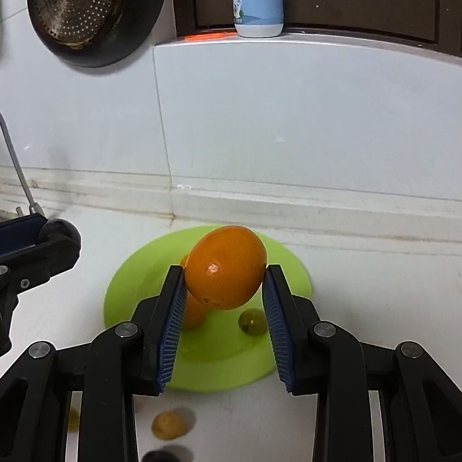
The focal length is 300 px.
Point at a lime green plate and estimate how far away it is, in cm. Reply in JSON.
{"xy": [218, 357], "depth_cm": 24.5}
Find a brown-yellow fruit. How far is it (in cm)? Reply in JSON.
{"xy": [167, 427], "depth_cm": 17.3}
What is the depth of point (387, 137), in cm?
31.6
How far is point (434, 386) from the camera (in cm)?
4.7
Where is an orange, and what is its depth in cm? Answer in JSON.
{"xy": [226, 263], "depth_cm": 10.5}
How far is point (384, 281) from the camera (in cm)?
30.7
